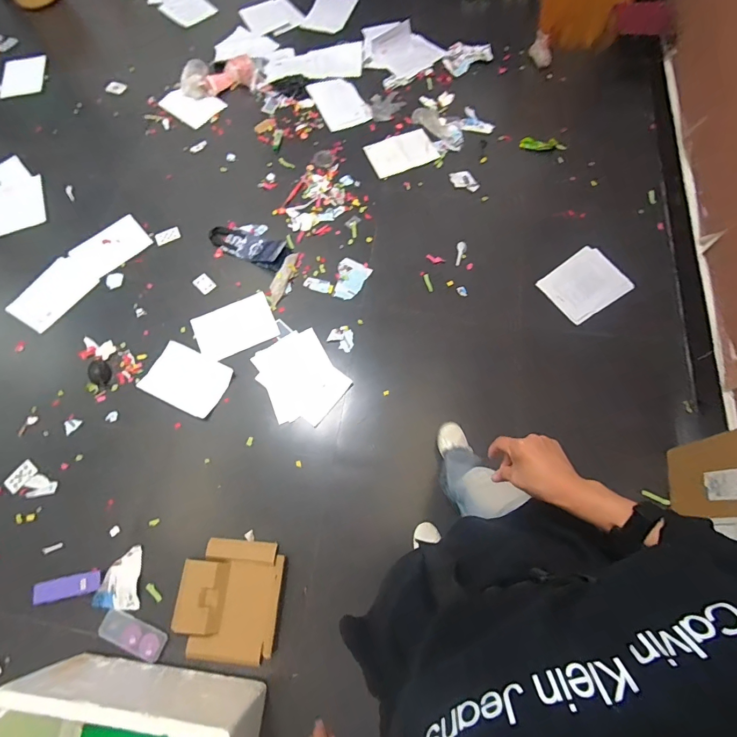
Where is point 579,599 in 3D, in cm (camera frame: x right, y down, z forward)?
(15.6, 17.0, 30.0)

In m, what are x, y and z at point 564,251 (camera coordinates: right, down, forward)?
(0.716, -0.428, 1.486)

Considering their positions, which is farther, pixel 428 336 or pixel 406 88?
pixel 406 88

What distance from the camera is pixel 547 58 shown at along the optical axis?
170.8 centimetres

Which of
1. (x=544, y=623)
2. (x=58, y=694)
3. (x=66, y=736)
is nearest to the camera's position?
(x=544, y=623)

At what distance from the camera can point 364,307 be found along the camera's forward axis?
1.481 metres

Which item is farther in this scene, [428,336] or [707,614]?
[428,336]

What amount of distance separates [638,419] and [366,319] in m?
0.939

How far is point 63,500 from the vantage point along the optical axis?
1264mm

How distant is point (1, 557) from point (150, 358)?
2.352 feet

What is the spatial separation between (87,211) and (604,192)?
2.048 m

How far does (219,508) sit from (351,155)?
1432 millimetres

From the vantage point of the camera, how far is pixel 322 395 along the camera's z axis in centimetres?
136.8

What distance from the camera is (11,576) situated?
1192 mm

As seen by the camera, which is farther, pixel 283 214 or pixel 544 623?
pixel 283 214

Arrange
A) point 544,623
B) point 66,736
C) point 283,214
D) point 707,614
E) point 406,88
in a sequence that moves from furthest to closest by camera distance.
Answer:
point 406,88, point 283,214, point 66,736, point 544,623, point 707,614

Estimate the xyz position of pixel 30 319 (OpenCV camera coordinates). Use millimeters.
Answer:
(-1239, -180, 1493)

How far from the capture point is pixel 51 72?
192.9 cm

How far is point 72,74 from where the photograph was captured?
6.249ft

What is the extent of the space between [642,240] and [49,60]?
9.057 feet

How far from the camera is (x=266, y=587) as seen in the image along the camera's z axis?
1147 mm

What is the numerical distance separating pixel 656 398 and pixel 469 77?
1.601 m

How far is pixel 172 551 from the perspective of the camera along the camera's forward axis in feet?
3.934
